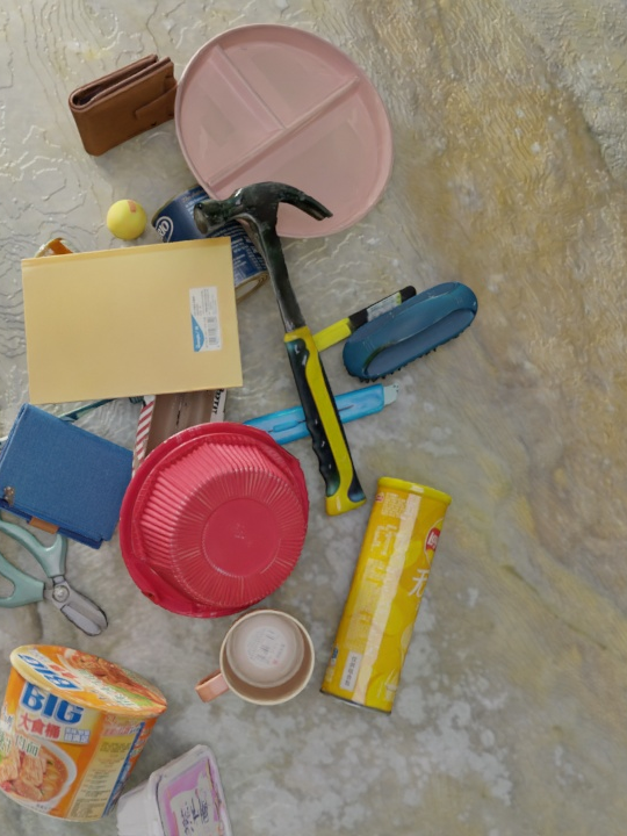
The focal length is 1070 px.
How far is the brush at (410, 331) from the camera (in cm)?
103.0
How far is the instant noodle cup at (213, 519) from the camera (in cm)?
98.1
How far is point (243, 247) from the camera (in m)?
1.011
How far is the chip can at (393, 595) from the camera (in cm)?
100.2
